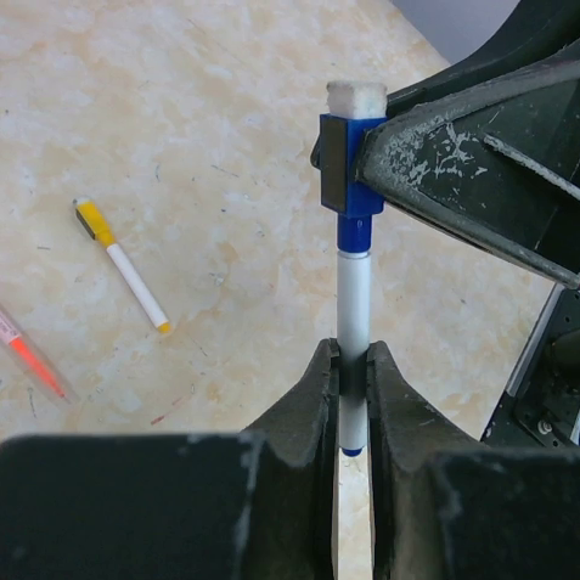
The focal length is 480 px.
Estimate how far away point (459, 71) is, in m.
0.142
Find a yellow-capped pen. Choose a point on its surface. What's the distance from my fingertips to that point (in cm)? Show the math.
Where the fingertips would meet: at (357, 353), depth ~ 14.9 cm
Yellow-capped pen: at (86, 212), depth ~ 33.1 cm
Ahead = object depth - fingertip depth = 33.1 - 14.9 = 18.2 cm
Right of the fingertips ~ -18.8 cm
Down from the fingertips ~ -7.6 cm
Distance = sqrt(ahead**2 + right**2 + down**2) = sqrt(18.2**2 + (-18.8)**2 + (-7.6)**2) = 27.2 cm
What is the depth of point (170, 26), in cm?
43.6
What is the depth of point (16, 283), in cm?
30.6
